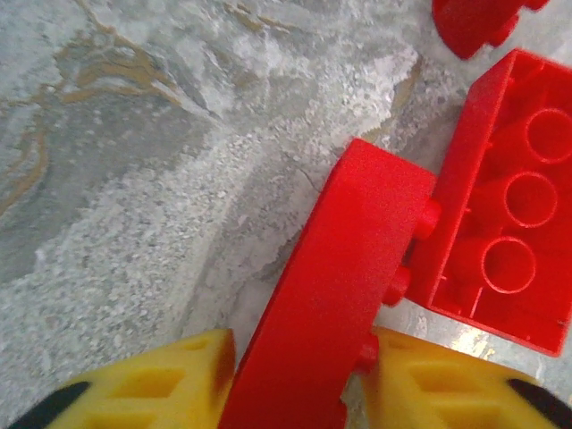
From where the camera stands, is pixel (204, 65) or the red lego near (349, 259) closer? the red lego near (349, 259)
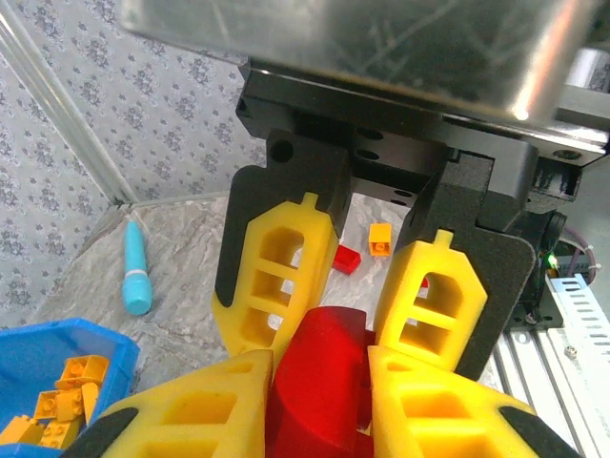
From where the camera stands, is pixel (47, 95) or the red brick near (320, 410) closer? the red brick near (320, 410)
